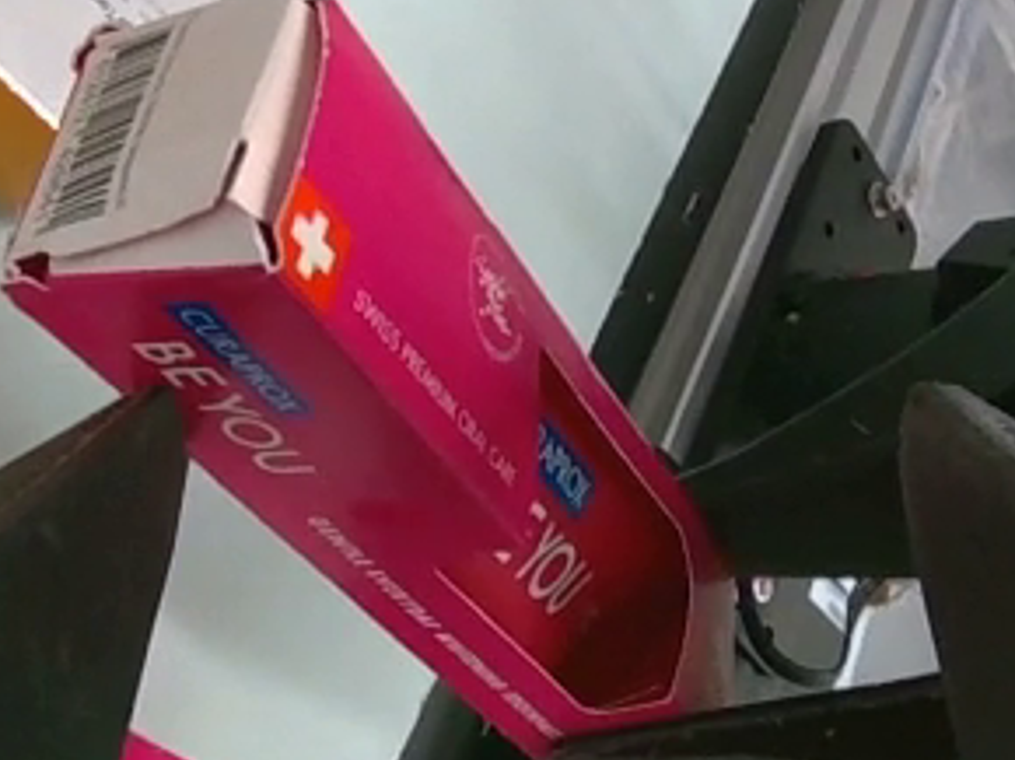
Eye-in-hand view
Operator: Is the slanted pink carton located at (246,229) narrow enough to fit between gripper fingers that open to 8 centimetres?
(A) Yes
(B) No
Robot: (A) Yes
Operator: In this wrist photo, which way must the slanted pink carton located at (246,229) be shifted sideways to sit at the horizontal centre?
(A) right
(B) left
Robot: (A) right
